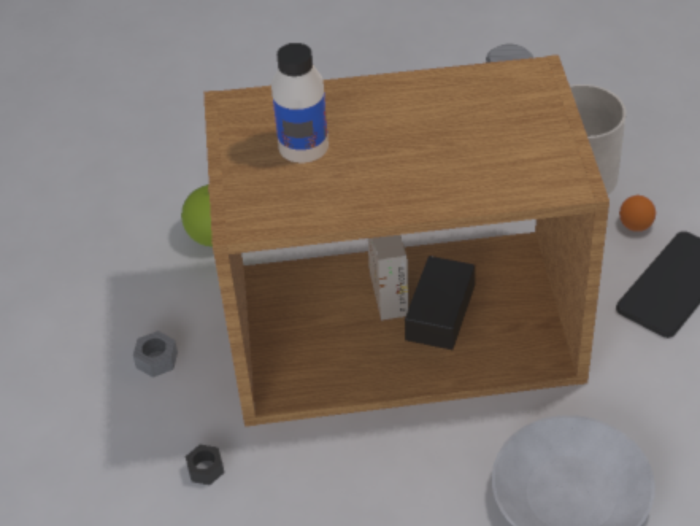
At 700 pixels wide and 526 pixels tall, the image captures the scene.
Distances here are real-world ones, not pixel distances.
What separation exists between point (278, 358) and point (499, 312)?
231mm

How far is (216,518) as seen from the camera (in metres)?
1.264

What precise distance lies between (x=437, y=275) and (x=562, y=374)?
0.163 meters

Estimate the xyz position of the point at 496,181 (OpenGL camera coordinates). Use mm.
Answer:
(127, 71, -1187)

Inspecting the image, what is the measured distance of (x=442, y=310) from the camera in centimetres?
136.1

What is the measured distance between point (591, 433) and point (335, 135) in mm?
369

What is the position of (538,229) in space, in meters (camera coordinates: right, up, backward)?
(0.202, 0.036, -1.452)

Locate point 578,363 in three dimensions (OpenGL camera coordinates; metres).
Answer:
(0.222, -0.097, -1.322)

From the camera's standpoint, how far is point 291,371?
136.3cm

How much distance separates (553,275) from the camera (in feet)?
4.597

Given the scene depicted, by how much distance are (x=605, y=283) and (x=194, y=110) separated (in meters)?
0.552

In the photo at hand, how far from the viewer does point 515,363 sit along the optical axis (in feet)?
4.444

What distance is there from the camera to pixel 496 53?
1.498m

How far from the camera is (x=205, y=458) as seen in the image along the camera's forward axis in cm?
130.6

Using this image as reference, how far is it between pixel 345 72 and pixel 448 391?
0.524m

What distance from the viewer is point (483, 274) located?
4.720 feet

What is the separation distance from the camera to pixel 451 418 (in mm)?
1327

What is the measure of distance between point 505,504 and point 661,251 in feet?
1.227
